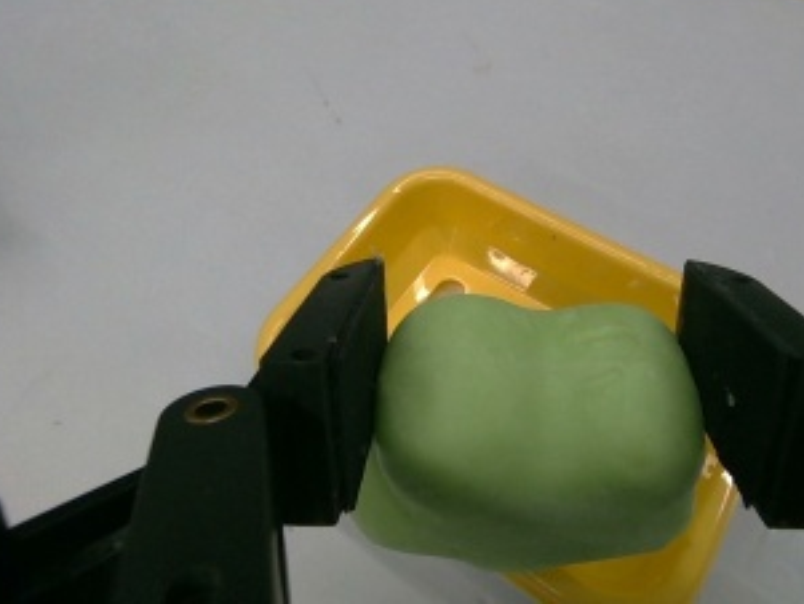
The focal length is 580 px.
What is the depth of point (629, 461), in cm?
8.3
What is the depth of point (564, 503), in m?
0.084
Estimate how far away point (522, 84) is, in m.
0.262
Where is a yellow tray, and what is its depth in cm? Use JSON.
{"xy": [466, 239], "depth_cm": 20.1}
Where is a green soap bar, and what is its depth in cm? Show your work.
Position in the image: (535, 455)
Endpoints: (378, 425), (703, 447)
Span in the image = sqrt((703 - 378)**2 + (447 - 425)**2) = 326 px
Real span ~ 4.9 cm
Distance = focal length * real span / span in the image = 580 * 4.9 / 326 = 8.7 cm
